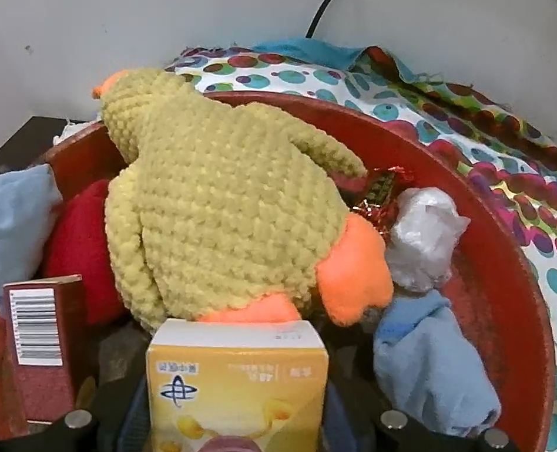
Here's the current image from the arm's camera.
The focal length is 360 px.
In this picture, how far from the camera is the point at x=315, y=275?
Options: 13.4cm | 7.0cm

13.4cm

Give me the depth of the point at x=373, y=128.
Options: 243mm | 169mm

243mm

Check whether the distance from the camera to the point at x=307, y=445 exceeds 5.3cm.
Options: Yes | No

Yes

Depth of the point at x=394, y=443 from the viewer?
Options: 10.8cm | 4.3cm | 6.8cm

6.8cm

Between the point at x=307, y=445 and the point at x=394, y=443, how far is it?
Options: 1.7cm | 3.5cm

3.5cm

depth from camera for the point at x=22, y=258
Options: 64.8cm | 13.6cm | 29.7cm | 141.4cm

13.6cm

